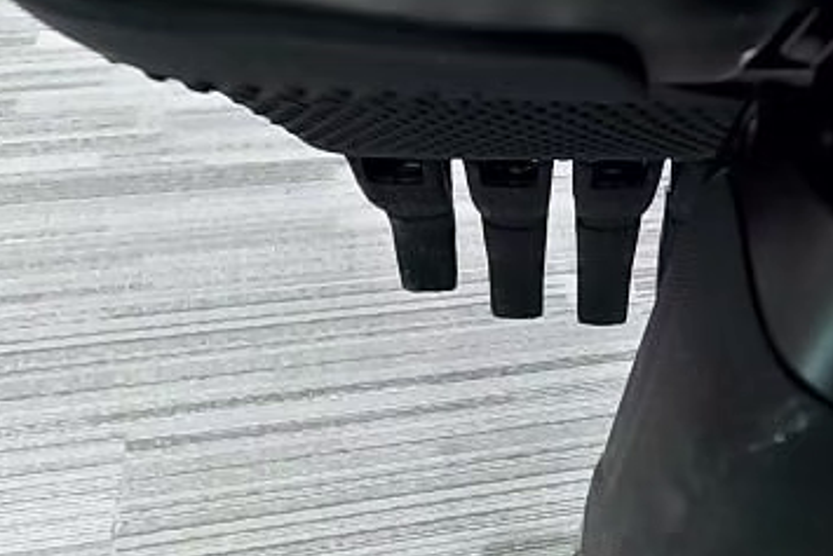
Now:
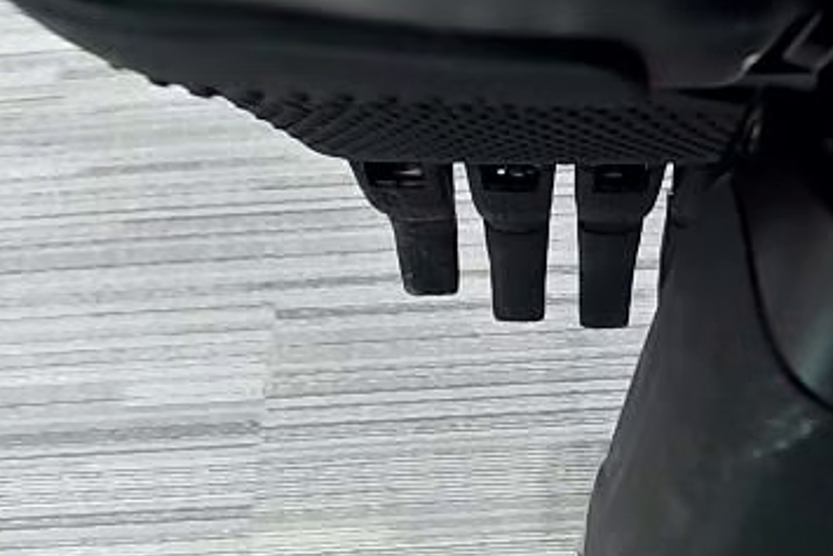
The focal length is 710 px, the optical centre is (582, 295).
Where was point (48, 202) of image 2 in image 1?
out of view
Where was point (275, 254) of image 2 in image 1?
[129, 382]
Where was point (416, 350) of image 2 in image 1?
[284, 471]
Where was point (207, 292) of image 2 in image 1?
[50, 427]
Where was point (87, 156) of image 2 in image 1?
out of view
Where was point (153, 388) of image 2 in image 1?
out of view
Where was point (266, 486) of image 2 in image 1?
out of view
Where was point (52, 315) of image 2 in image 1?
out of view
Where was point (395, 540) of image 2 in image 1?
out of view
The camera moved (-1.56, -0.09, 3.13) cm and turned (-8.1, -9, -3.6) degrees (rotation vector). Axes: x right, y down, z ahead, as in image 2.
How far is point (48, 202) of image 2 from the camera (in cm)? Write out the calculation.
Same point in image 1: out of view, so can't triangulate
Estimated depth ~ 68.2 cm
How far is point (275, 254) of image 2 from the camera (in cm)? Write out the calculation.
Same point in image 1: (129, 382)
Lens distortion: small
Without the rotation = (129, 382) rotated by (8.1, 9, 3.6) degrees = (273, 255)
Disparity in x = 273 - 275 = -2 px, too small to triangulate
Estimated depth ~ 65.6 cm
